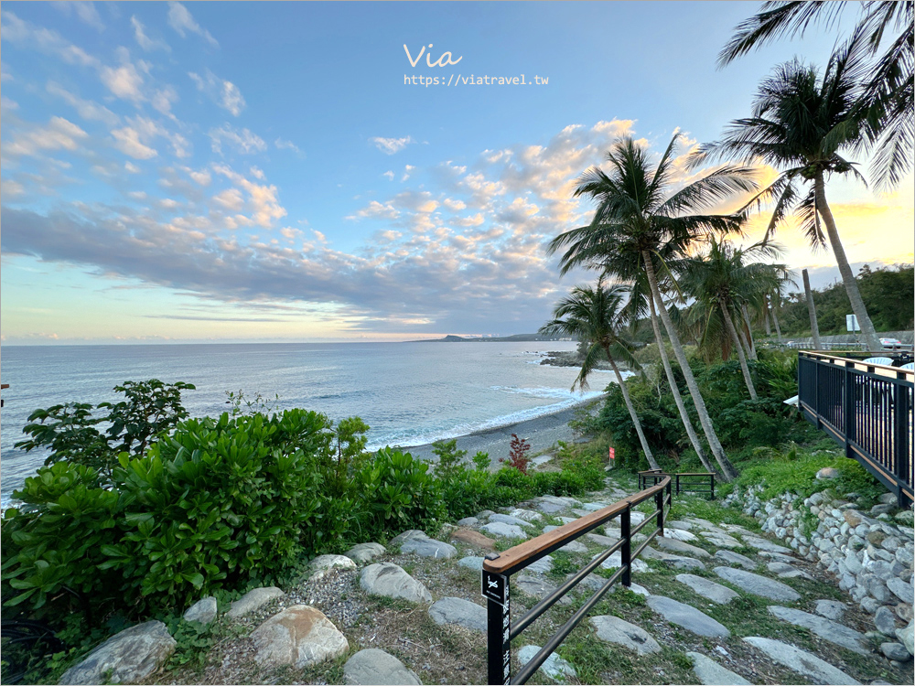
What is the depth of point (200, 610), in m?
2.166
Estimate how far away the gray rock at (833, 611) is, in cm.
320.3
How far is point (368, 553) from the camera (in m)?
3.221
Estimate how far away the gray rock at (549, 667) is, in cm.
213.7
